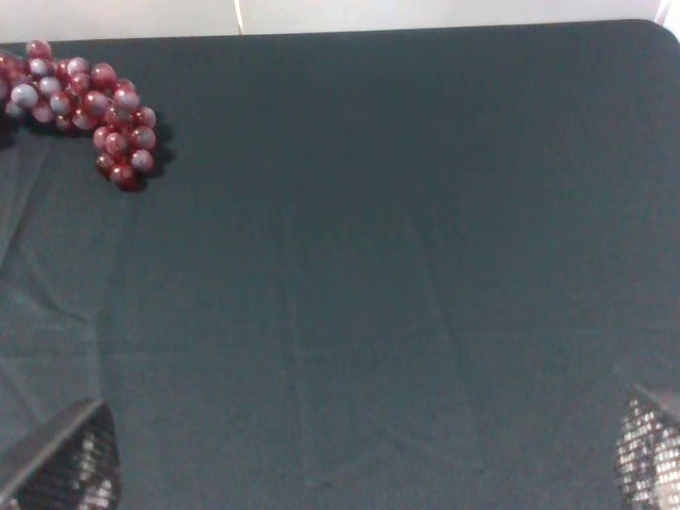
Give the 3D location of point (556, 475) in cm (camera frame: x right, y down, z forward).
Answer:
(12.2, 12.5, 37.4)

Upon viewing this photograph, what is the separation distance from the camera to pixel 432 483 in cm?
37.0

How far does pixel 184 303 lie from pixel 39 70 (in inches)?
10.07

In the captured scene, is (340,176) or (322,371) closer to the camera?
(322,371)

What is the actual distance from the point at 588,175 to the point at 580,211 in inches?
1.72

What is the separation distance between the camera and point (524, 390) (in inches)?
16.01

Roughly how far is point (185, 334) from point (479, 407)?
19.5cm

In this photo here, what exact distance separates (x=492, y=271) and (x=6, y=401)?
32.8 cm

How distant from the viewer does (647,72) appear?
2.043 feet

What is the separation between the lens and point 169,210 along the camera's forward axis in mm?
500

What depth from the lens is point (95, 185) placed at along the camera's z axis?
0.52 metres

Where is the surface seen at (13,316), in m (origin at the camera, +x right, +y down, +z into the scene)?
(-0.219, 0.040, 0.436)

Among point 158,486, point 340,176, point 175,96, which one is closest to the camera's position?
point 158,486

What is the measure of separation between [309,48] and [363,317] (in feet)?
1.06

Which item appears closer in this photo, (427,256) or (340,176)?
(427,256)

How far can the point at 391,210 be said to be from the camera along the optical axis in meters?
0.50

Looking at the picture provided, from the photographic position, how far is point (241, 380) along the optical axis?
40.8 centimetres

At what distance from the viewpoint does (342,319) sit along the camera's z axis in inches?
17.24

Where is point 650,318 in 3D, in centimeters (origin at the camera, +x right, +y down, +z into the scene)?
(20.8, 4.2, 44.2)

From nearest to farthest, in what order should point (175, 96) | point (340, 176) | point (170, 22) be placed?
point (340, 176), point (175, 96), point (170, 22)

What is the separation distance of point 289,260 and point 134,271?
0.11 m

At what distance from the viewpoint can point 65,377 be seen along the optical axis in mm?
408

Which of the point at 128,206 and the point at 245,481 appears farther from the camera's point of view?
the point at 128,206
